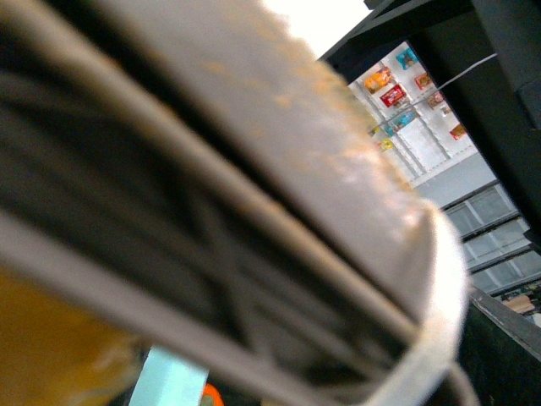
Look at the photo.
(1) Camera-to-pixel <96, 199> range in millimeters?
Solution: 44 mm
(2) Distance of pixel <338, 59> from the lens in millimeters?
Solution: 551 mm
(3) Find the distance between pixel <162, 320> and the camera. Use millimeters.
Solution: 48 mm
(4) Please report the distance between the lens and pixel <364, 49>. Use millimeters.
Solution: 523 mm
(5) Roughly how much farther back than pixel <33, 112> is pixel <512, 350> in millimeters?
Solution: 28 mm
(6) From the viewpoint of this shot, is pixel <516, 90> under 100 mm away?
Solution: no
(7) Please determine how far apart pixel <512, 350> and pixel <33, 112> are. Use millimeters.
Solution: 95 mm
